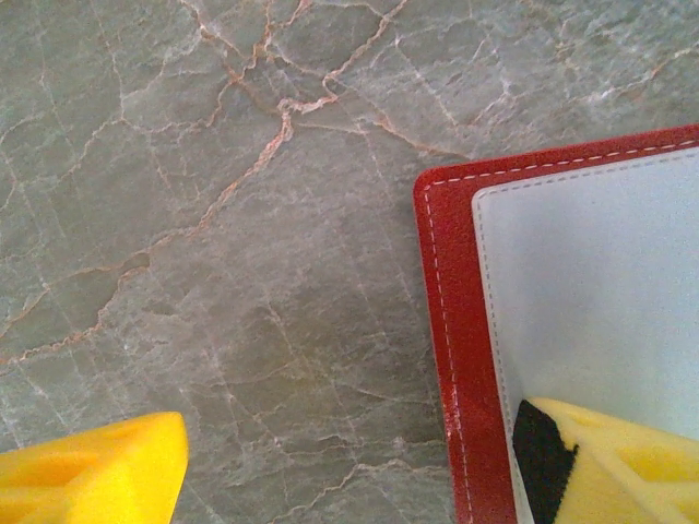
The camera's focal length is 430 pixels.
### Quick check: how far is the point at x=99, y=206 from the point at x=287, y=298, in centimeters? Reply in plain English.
Measured point to point, the point at x=99, y=206 and the point at x=287, y=298 are 6 cm apart.

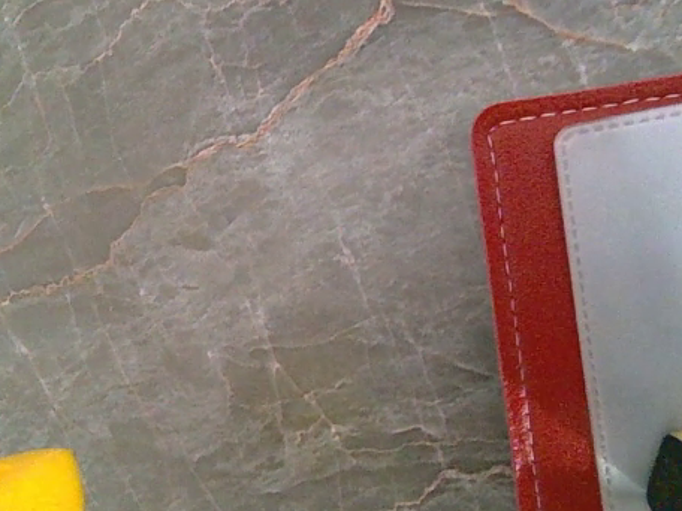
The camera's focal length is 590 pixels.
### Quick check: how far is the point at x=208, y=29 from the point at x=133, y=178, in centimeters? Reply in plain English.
Measured point to point, the point at x=208, y=29 and the point at x=133, y=178 are 4 cm apart.

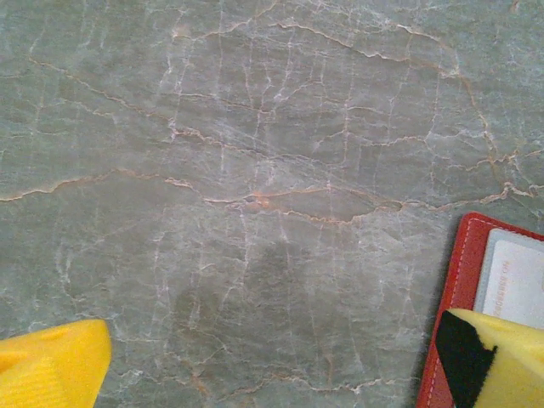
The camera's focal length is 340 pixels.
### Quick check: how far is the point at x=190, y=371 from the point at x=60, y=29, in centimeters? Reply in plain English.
Measured point to point, the point at x=190, y=371 and the point at x=60, y=29 are 20 cm apart.

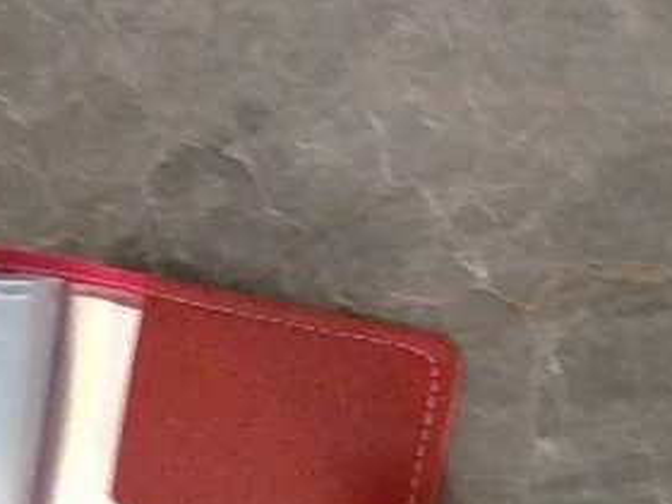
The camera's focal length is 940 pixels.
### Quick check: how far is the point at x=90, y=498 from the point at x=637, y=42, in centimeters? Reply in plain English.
Measured point to point, the point at x=90, y=498 and the point at x=637, y=42 are 12 cm apart.

